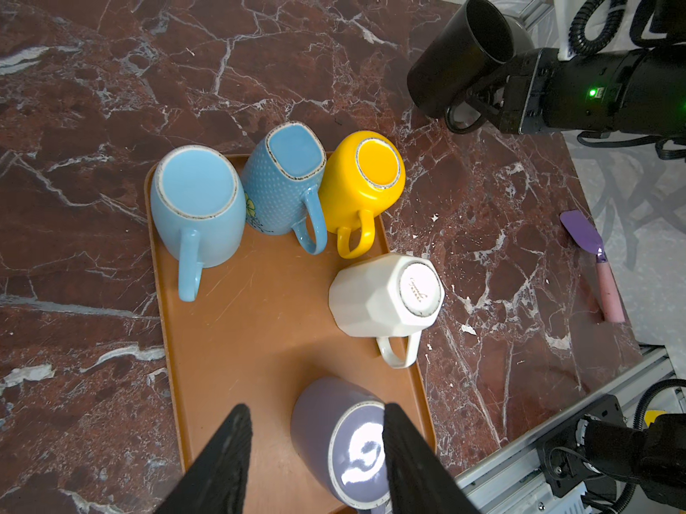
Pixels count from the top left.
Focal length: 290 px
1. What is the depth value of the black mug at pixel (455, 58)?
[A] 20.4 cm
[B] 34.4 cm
[B] 34.4 cm
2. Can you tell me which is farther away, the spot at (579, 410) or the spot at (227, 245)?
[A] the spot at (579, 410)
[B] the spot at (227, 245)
[A] the spot at (579, 410)
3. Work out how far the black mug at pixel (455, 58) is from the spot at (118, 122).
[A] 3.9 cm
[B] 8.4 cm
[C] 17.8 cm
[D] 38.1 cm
[D] 38.1 cm
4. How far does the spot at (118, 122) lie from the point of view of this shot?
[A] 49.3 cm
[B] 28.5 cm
[B] 28.5 cm
